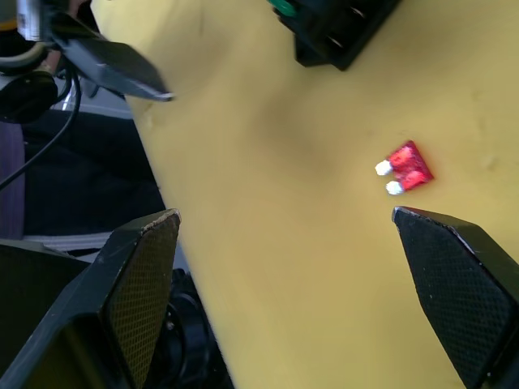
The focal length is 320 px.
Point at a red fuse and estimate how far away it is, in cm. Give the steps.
Position in the image: (406, 162)
Endpoints: (393, 153), (412, 188)
Size in pixels = √((412 − 393)² + (188 − 153)²) = 40 px
Physical size ≈ 1.7 cm
Depth = focal length × physical size ÷ size in pixels = 320 × 1.7 ÷ 40 = 13.6 cm
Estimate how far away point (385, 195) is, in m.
0.139
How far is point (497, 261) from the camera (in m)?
0.065
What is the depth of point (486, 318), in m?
0.062
